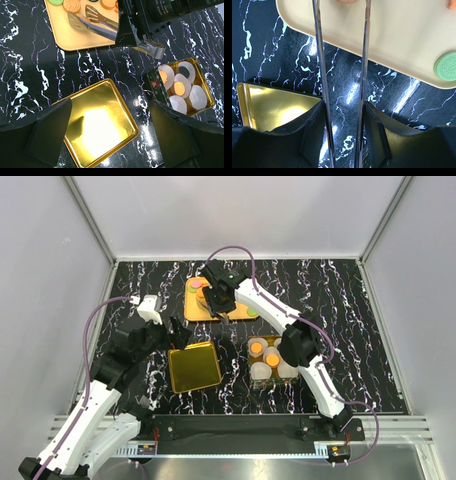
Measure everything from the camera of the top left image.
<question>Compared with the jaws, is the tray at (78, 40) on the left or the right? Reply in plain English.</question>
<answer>That's left.</answer>
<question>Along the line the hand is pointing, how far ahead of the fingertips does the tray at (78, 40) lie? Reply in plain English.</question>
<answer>26.1 centimetres from the fingertips.</answer>
